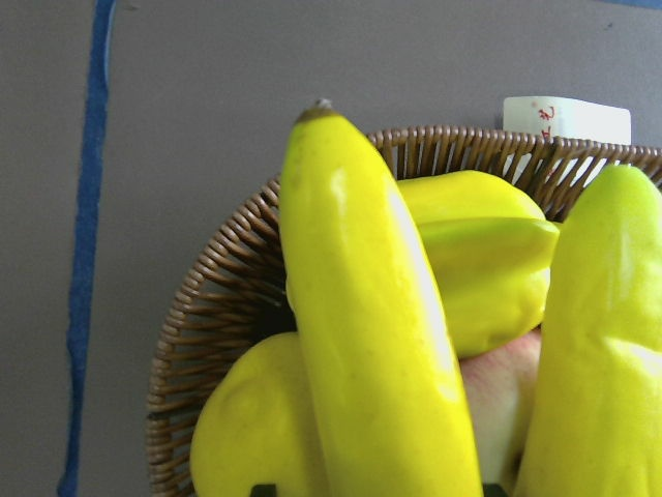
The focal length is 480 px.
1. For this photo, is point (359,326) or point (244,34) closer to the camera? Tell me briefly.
Going with point (359,326).
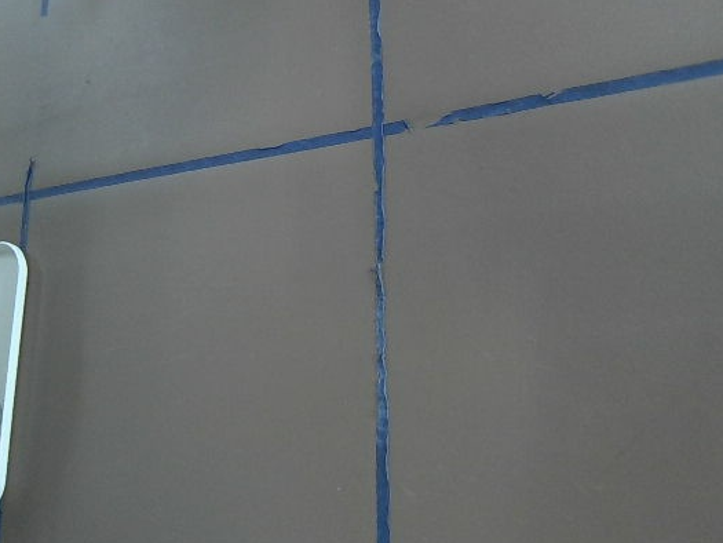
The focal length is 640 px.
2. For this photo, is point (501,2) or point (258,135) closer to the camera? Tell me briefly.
Going with point (501,2).
